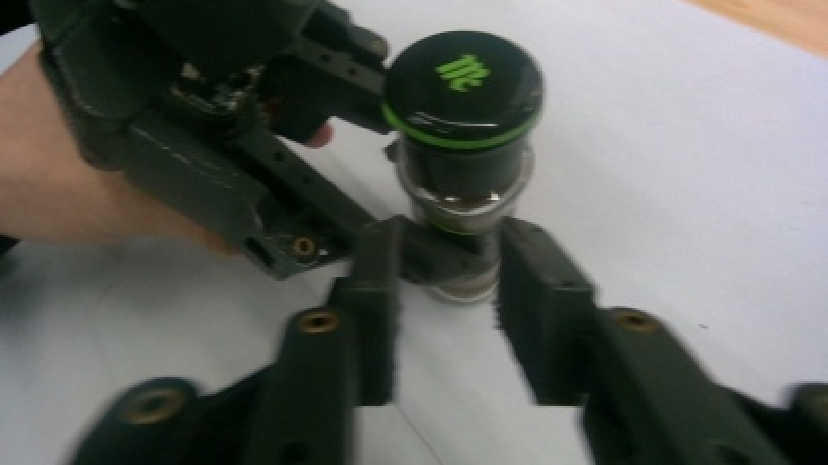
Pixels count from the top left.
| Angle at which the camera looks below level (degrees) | 60 degrees |
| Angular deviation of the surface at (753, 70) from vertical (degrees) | 90 degrees |
